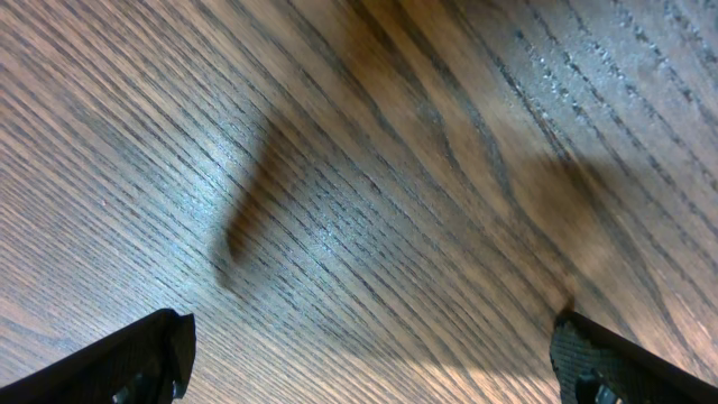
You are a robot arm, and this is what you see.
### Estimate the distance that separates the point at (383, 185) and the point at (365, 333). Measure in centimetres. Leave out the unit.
5.0

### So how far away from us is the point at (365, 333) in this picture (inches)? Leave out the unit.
4.3

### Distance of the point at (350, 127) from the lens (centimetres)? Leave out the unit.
7.9

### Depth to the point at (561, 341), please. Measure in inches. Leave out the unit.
3.5

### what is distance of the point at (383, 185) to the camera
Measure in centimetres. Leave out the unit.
8.5

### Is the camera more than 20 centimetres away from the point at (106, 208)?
no

